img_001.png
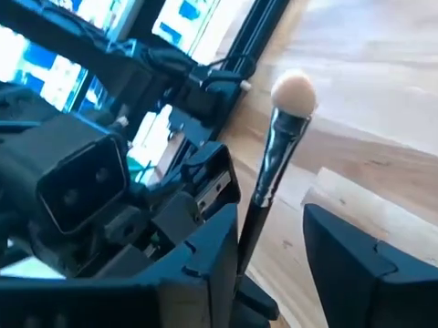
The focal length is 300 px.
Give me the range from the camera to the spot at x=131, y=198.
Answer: roughly 0.170 m
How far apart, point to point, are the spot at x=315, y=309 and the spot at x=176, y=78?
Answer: roughly 0.332 m
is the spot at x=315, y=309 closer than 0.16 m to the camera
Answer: no
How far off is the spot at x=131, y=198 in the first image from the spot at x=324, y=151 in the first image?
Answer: roughly 0.189 m
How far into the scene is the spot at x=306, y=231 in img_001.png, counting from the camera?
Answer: roughly 0.102 m
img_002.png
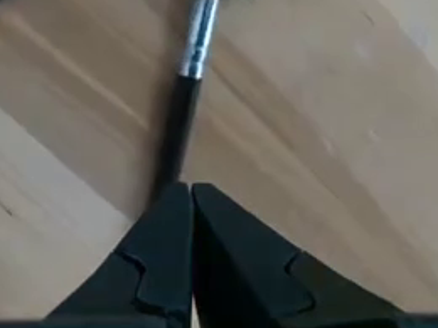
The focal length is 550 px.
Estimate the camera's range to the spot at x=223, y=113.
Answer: roughly 0.145 m
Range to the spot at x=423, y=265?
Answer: roughly 0.179 m
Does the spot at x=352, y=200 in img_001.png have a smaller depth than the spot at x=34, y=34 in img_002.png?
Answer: no
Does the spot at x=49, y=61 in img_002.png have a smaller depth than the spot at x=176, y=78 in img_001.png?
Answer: yes
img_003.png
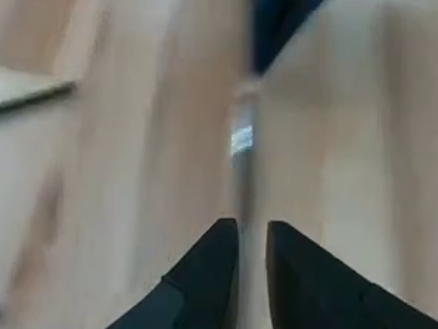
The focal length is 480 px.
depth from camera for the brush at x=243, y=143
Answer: roughly 0.250 m
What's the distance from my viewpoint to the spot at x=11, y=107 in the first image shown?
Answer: roughly 0.227 m
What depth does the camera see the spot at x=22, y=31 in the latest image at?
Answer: roughly 0.258 m
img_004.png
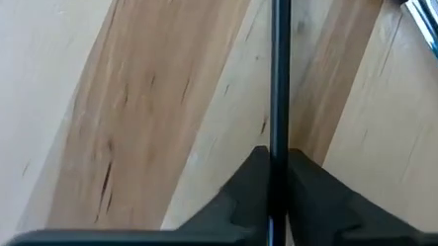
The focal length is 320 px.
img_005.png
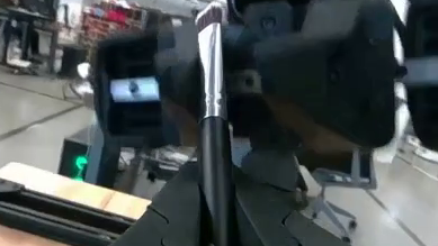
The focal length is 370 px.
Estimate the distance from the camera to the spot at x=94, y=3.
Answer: roughly 4.642 m
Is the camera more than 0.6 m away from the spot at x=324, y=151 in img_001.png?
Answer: no
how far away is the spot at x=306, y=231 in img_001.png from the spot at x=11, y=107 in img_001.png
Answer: roughly 0.228 m
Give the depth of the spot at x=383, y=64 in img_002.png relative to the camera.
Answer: roughly 0.152 m
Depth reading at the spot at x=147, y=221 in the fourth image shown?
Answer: roughly 0.097 m
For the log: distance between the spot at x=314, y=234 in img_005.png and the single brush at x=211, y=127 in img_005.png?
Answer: roughly 0.040 m
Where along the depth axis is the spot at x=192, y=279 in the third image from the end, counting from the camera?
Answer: roughly 0.074 m
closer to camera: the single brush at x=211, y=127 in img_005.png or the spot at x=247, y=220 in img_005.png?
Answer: the spot at x=247, y=220 in img_005.png
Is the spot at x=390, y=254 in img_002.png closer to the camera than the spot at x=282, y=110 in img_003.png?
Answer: yes
